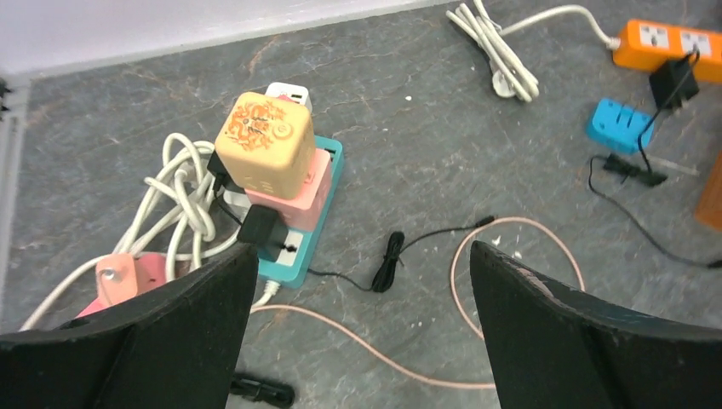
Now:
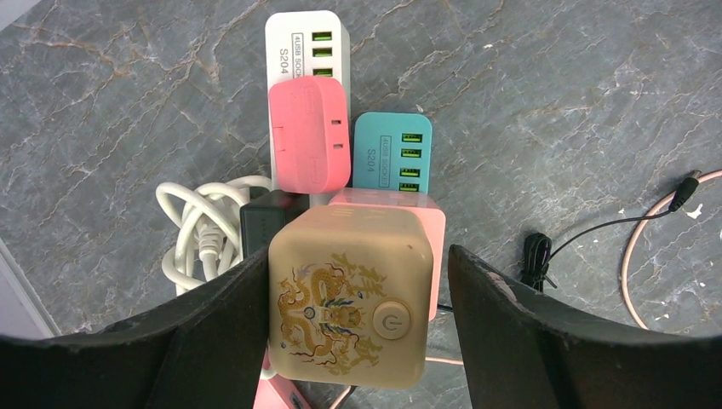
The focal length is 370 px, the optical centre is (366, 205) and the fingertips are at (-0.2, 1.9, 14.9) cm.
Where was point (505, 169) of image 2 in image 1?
[384, 193]
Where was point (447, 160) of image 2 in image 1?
[350, 181]
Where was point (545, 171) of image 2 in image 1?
[408, 199]
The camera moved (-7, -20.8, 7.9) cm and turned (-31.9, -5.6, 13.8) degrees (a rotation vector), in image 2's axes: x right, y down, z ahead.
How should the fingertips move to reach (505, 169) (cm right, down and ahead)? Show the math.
Match in image 1: (384, 193)
Lens distortion: small
With the camera's turn undone = (384, 193) rotated by (31.9, 5.6, -13.8) degrees = (396, -52)
Parallax in y = -52 − 169 = -221 px
Pixels from centre = -52 − 205 = -257 px
Depth = (focal length × move down − pixels from centre × move ahead) ÷ parallax = (370 × (-20.8) − (-257) × 7.9) ÷ (-221) = (-7696 − (-2030.3)) ÷ (-221) = -5665.7 ÷ (-221) = 25.6 cm
Right of the camera = (x − centre x) × depth ÷ focal length = (505 − 366) × 25.6 ÷ 370 = 9.6 cm
Down from the camera = (y − centre y) × depth ÷ focal length = (169 − 205) × 25.6 ÷ 370 = -2.5 cm
Offset = (right, down, depth) − fingertips = (9.6, -2.5, 25.6) − (-0.2, 1.9, 14.9) = (9.8, -4.4, 10.7) cm
Is that point where the fingertips would close? no
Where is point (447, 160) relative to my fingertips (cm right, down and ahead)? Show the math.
Match in image 1: (350, 181)
Lens distortion: small
With the camera's turn undone = (350, 181) rotated by (31.9, 5.6, -13.8) degrees = (352, -56)
Parallax in y = -56 − 160 = -216 px
Pixels from centre = -56 − 205 = -261 px
Depth = (focal length × move down − pixels from centre × move ahead) ÷ parallax = (370 × (-20.8) − (-261) × 7.9) ÷ (-216) = (-7696 − (-2061.9)) ÷ (-216) = -5634.1 ÷ (-216) = 26.1 cm
Right of the camera = (x − centre x) × depth ÷ focal length = (447 − 366) × 26.1 ÷ 370 = 5.7 cm
Down from the camera = (y − centre y) × depth ÷ focal length = (160 − 205) × 26.1 ÷ 370 = -3.2 cm
Offset = (right, down, depth) − fingertips = (5.7, -3.2, 26.1) − (-0.2, 1.9, 14.9) = (5.9, -5.1, 11.2) cm
Is that point where the fingertips would close? no
